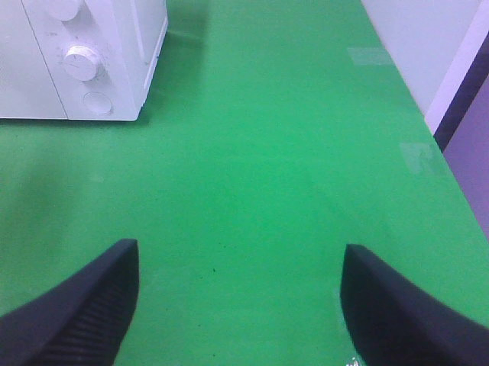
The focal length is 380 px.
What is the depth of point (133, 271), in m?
0.109
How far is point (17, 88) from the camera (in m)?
0.474
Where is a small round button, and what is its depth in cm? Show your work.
Position in the image: (97, 102)
Edges: (84, 103), (111, 103)
Size in pixels = 111 - 84 = 27 px
True size ≈ 3.4 cm
Depth = focal length × true size / size in pixels = 380 × 3.4 / 27 = 47.9 cm
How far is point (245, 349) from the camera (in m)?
0.348
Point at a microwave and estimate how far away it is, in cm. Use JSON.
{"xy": [79, 59], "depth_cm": 42.7}
